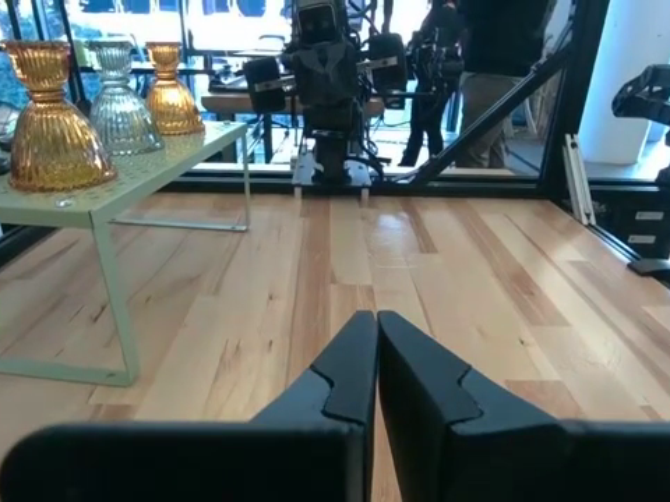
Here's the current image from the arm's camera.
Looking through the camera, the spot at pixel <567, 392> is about 35.1 cm away.
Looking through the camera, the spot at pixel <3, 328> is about 41.4 cm away.
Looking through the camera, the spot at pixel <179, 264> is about 54.2 cm away.
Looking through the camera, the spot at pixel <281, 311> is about 44.9 cm away.
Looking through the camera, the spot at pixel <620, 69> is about 301.0 cm away.
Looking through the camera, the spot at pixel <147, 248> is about 57.7 cm away.
